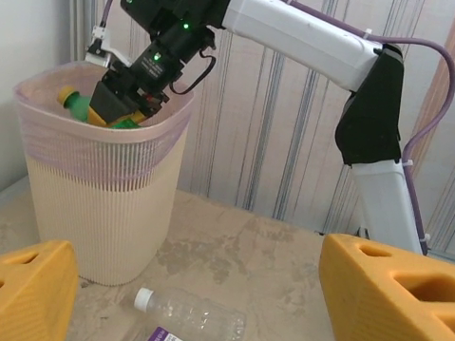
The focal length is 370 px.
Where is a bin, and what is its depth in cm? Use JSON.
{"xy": [104, 183], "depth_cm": 49.8}
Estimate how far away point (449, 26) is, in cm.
63.9
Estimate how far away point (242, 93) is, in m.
0.82
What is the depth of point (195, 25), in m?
0.46
